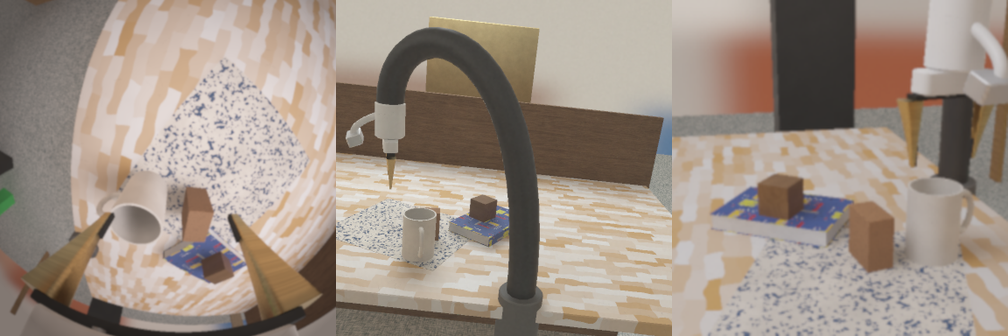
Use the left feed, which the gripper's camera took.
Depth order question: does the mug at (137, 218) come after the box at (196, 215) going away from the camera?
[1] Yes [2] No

1

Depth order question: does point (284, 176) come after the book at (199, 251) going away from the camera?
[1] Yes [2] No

2

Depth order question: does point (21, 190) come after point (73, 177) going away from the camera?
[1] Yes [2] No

1

